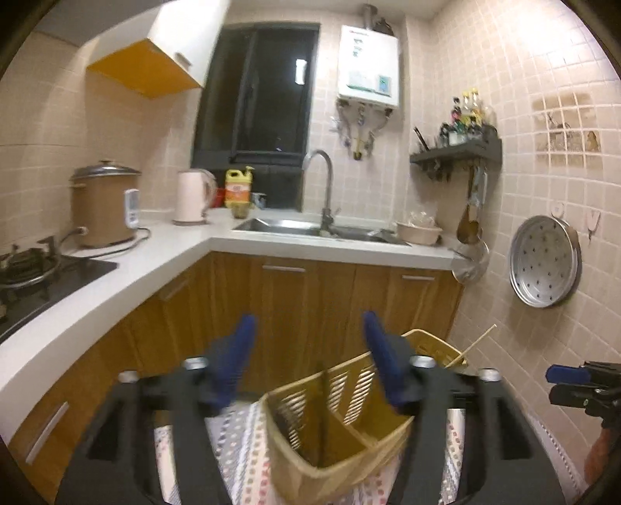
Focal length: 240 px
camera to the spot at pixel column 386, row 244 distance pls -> 88.3 cm
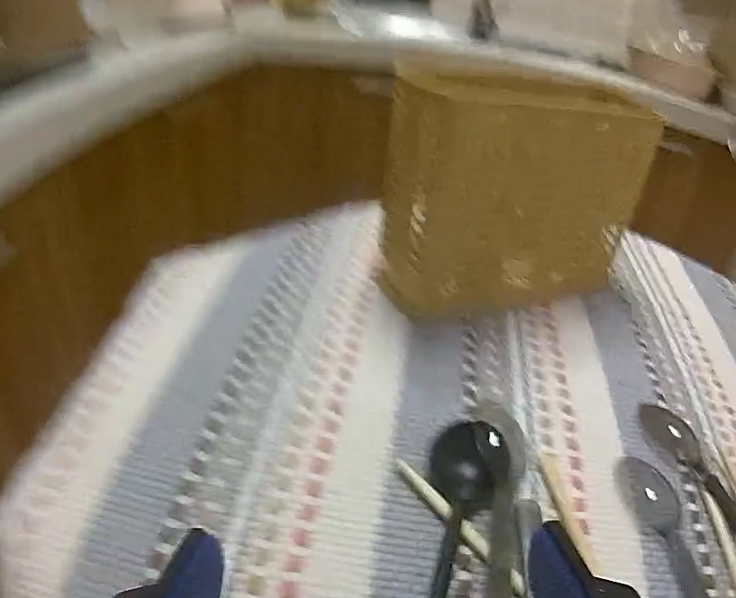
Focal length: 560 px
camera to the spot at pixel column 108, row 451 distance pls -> 24.8 cm
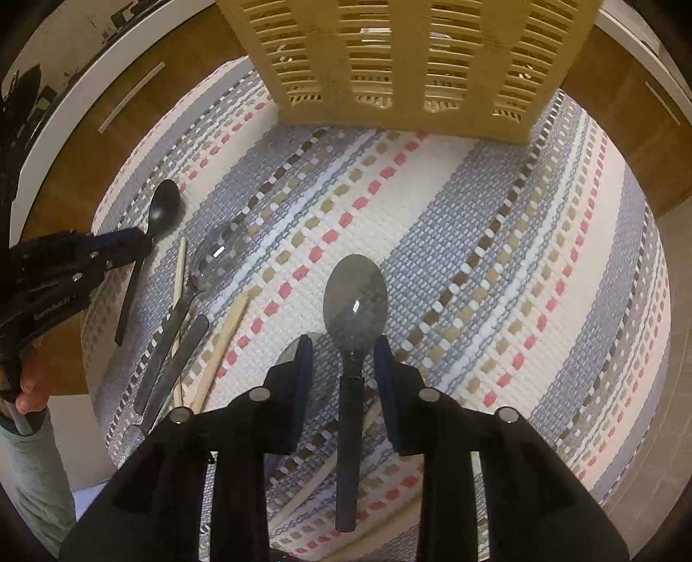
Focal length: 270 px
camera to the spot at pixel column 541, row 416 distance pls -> 11.5 cm
